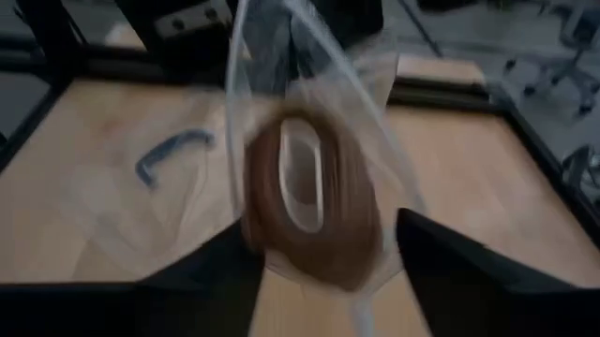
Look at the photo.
Compute the depth of the spot at 536,29 in camera coordinates. Answer in cm.
314.0
Is the spot at 33,144 in front of the spot at 299,28, as seen from the camera?
Nope
Is the spot at 523,133 in front of the spot at 25,127, as seen from the camera?
Nope
Measure the spot at 571,282 to the spot at 25,127, straight line. Answer in cm.
68.8
How far into the scene is the spot at 571,282, counting from the camera in cm?
35.0
